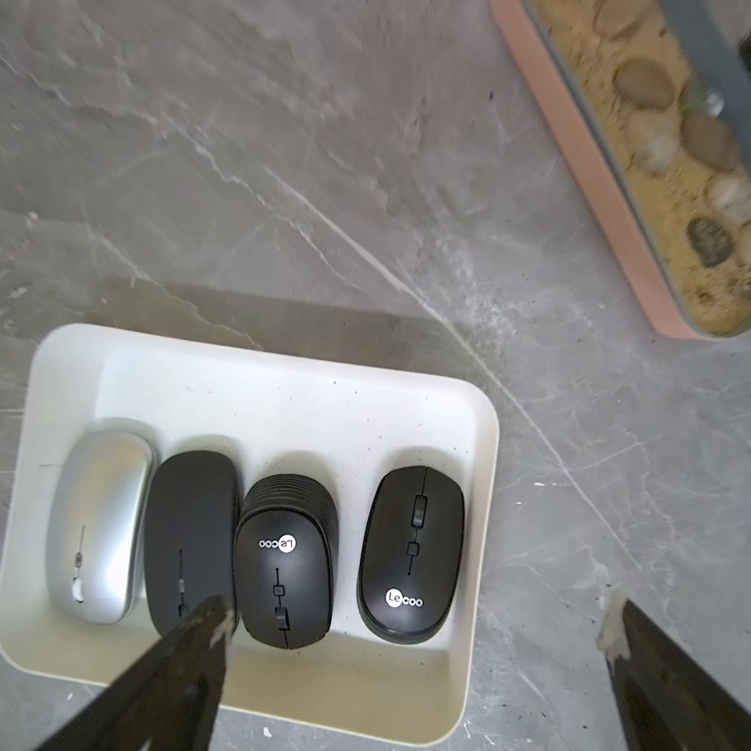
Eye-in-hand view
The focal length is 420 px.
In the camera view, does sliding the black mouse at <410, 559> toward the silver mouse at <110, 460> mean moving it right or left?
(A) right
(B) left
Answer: B
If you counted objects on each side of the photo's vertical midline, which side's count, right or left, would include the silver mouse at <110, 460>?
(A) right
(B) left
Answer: B
